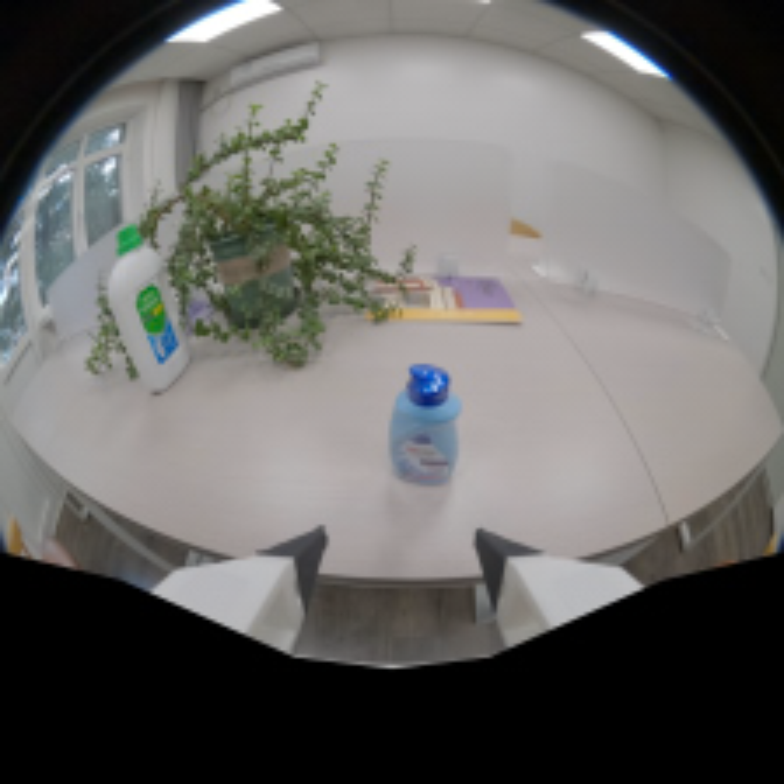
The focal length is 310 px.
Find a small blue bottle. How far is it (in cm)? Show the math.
Location: (425, 425)
Edges: (393, 423), (456, 427)
Size in pixels = √((456 − 393)² + (427 − 423)²) = 63 px
Actual size ≈ 4.5 cm
Depth = focal length × actual size / size in pixels = 310 × 4.5 / 63 = 22.1 cm
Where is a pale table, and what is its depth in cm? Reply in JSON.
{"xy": [579, 439], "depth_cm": 28.0}
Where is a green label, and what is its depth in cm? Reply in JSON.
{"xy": [148, 316], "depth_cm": 31.0}
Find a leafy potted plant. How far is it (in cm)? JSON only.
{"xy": [264, 246], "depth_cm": 37.2}
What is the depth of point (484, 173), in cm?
44.5
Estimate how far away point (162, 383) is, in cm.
35.9
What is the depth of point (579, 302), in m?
0.547
